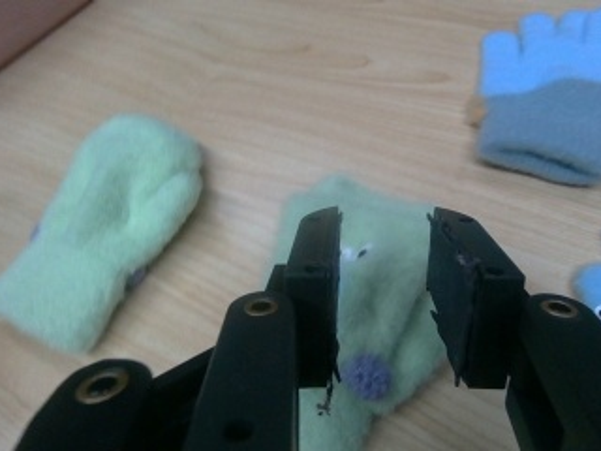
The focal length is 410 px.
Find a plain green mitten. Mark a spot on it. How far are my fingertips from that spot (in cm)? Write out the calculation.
Where the fingertips would meet: at (377, 248), depth: about 11.2 cm
Plain green mitten: at (102, 230), depth: about 17.8 cm
Ahead = object depth - fingertip depth = 17.8 - 11.2 = 6.6 cm
Right of the fingertips: about -11.5 cm
Down from the fingertips: about -0.4 cm
Total distance = sqrt(ahead^2 + right^2 + down^2) = sqrt(6.6^2 + (-11.5)^2 + (-0.4)^2) = 13.3 cm
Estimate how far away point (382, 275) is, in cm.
13.7
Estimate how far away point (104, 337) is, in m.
0.174
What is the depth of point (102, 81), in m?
0.268
